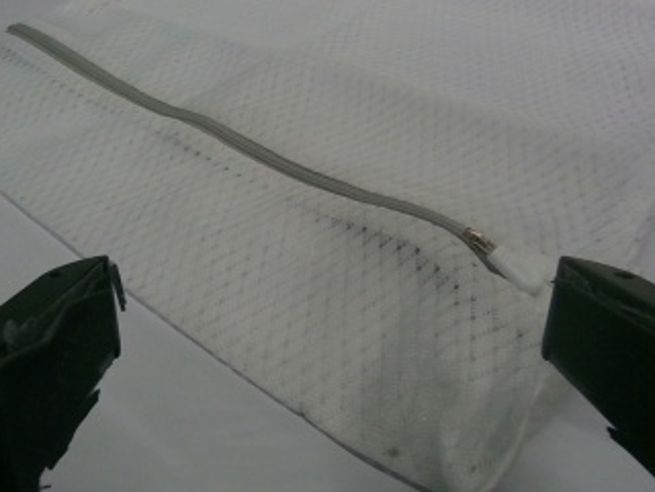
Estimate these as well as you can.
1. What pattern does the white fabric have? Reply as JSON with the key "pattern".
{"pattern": "diamond mesh"}
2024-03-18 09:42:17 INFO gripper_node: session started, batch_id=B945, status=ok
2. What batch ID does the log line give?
The batch ID in the log line is B945.
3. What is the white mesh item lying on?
A plain, pale surface
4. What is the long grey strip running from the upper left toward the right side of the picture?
A zipper
5. What's the camera depth reading for the bag near <348, 206> (centimetres)? A rough figure will do. Digits only.
20
